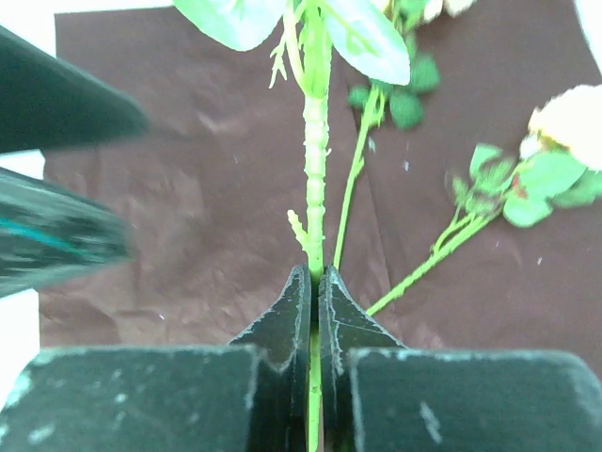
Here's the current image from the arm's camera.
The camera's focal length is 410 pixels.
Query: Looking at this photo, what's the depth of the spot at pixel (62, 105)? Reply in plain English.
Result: It's about 15.7 cm away.
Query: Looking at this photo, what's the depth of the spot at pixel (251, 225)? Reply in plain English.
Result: It's about 34.3 cm away.
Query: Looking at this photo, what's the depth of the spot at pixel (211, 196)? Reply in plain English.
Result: It's about 35.0 cm away.
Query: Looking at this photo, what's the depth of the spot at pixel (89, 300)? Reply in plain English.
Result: It's about 32.1 cm away.
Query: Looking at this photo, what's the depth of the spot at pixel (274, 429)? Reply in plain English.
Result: It's about 4.5 cm away.
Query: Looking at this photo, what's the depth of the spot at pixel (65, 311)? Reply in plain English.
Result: It's about 31.8 cm away.
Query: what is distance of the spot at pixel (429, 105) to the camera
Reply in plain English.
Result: Roughly 37.9 cm from the viewpoint.
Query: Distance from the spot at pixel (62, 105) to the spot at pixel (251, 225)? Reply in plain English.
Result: Approximately 19.7 cm.
